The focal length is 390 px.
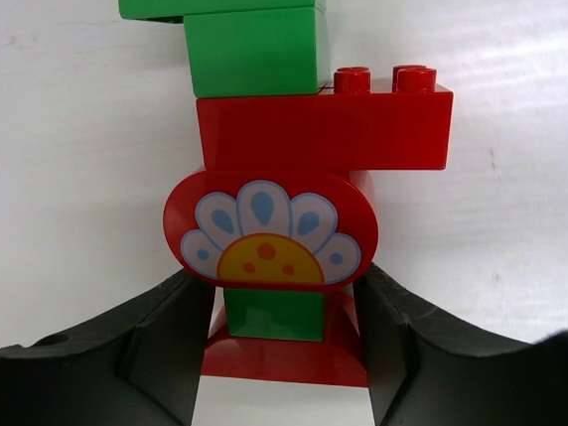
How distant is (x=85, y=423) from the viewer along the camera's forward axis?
6.4 cm

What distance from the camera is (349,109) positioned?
94mm

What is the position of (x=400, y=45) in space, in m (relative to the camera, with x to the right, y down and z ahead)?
(0.039, -0.056, 0.129)

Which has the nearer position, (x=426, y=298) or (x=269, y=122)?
(x=269, y=122)

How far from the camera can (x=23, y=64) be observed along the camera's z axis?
0.534ft

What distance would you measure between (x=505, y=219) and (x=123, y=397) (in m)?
0.129

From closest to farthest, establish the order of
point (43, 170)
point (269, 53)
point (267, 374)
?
point (269, 53)
point (267, 374)
point (43, 170)

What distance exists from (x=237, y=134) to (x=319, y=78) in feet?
0.081

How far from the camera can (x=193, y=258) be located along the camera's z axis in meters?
0.113

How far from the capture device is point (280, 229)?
10.4 cm

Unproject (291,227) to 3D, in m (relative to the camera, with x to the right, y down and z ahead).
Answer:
(0.002, 0.004, 0.104)

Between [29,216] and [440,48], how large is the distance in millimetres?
186

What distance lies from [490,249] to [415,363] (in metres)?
0.084

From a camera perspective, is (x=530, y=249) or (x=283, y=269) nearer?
(x=283, y=269)

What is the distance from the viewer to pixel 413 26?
0.415 ft

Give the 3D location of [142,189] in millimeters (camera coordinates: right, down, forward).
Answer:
(-59, -10, 164)

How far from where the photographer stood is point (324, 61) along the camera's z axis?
108 mm

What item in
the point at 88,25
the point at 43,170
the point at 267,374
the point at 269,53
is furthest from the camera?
the point at 43,170

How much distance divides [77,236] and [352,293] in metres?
0.125

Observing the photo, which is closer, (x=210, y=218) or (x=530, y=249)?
(x=210, y=218)

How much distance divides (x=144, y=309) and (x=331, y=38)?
4.11 inches

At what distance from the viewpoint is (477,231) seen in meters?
0.137

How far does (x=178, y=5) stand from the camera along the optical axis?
3.66 inches
